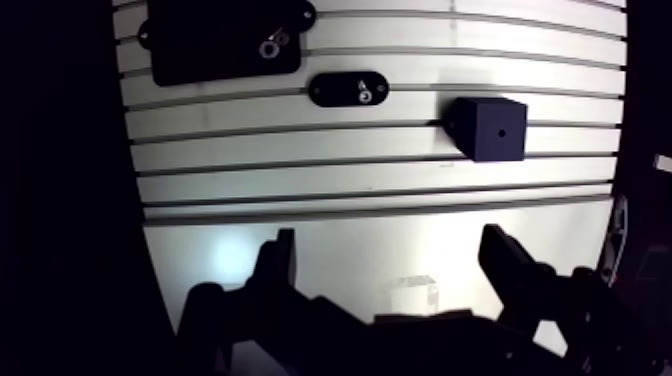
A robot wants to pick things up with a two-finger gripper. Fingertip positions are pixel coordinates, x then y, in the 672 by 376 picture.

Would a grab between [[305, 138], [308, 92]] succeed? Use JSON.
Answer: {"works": false, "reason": "finger_hits_object"}

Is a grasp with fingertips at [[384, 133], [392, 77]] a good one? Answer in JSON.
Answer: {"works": false, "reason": "slips"}

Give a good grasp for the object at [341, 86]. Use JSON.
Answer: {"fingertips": [[335, 113], [337, 66]]}

